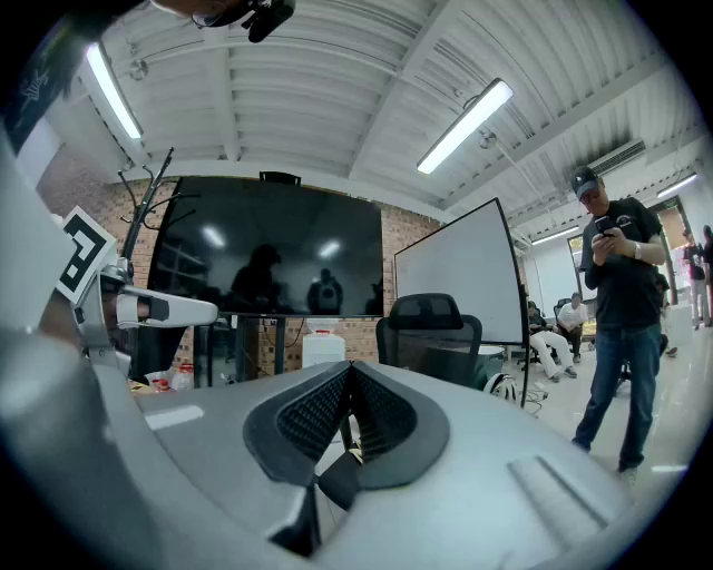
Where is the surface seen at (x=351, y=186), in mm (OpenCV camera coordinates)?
(-42, -1136, 1832)

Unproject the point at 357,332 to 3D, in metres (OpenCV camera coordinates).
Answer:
(0.019, 0.462, 1.518)

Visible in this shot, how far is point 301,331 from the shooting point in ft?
4.402

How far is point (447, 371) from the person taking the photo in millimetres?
614

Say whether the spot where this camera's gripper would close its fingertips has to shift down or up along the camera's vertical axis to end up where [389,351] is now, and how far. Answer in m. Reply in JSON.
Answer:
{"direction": "down", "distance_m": 0.277}

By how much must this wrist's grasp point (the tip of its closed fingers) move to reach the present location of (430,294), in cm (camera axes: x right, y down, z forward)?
(34.8, 0.2, 61.4)

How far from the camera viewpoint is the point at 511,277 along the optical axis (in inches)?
27.48

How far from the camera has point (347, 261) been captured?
836 millimetres

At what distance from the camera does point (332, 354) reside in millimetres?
1052

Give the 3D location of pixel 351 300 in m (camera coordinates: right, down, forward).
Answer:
(-0.017, 0.086, 0.811)

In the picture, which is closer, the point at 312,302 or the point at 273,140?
the point at 312,302

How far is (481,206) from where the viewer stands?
2.815 feet

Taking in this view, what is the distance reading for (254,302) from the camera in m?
0.647

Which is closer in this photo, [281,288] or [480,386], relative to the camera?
[281,288]

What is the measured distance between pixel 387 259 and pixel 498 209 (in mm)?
1139

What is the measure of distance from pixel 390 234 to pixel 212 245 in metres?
1.665

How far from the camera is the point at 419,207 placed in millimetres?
2132

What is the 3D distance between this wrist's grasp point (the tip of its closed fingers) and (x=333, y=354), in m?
1.048

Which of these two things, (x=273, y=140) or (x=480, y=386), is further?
(x=273, y=140)

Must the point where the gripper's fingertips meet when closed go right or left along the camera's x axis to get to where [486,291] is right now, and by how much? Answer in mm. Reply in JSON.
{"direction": "right", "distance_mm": 773}

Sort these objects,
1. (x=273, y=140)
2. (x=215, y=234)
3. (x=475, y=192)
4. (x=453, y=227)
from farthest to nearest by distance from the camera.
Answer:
(x=475, y=192)
(x=273, y=140)
(x=453, y=227)
(x=215, y=234)

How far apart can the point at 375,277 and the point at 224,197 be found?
87.7cm

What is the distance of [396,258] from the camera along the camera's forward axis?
1.710 m

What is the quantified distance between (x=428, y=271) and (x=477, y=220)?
0.531 metres

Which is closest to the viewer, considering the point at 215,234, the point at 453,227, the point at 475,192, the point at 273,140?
the point at 215,234

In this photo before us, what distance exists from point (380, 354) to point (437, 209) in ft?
7.717

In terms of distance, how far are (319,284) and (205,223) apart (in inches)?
24.40
